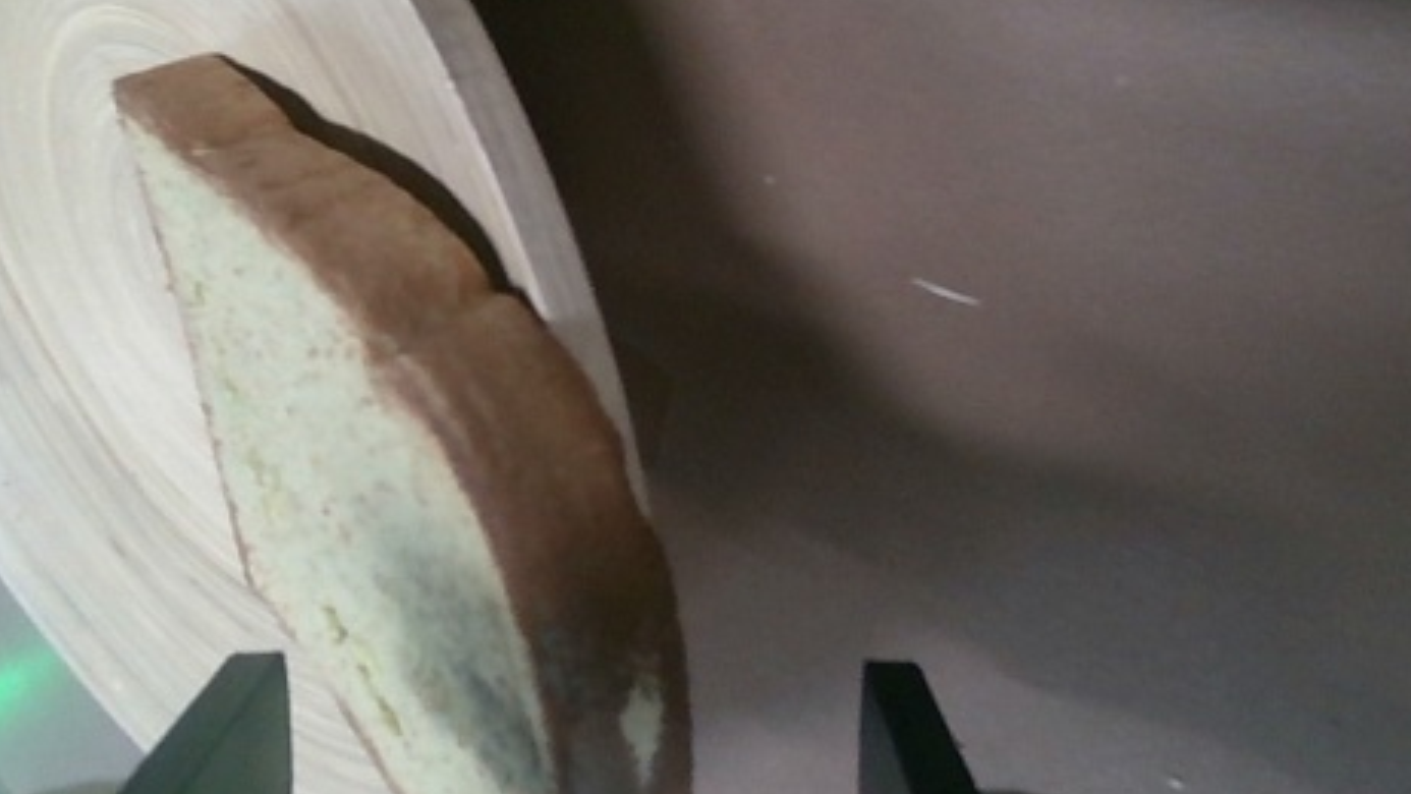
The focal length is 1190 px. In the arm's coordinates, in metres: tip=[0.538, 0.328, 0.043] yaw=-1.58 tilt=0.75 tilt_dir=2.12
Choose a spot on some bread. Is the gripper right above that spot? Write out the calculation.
Bread: pixel (447, 539)
Going straight down, the gripper lands at: (583, 706)
Gap right in the picture ≈ -0.008 m
Gap up in the picture ≈ 0.034 m
Picture right, in the arm's axes = (cos(yaw), sin(yaw)) = (cos(-1.58), sin(-1.58)) = (-0.009, -1.000)
Picture up, in the arm's axes = (-sin(yaw), cos(yaw)) = (1.000, -0.009)
Move = gap right * picture right + gap up * picture up = -0.008 * (-0.009, -1.000) + 0.034 * (1.000, -0.009) = (0.034, 0.008) m
New position = tip + move = (0.538, 0.328) + (0.034, 0.008) = (0.572, 0.336) m
Length of the move = sqrt(0.034^2 + 0.008^2) = 0.035 m
Lined up (within 0.02 m)? 0.035 >= 0.02, so no
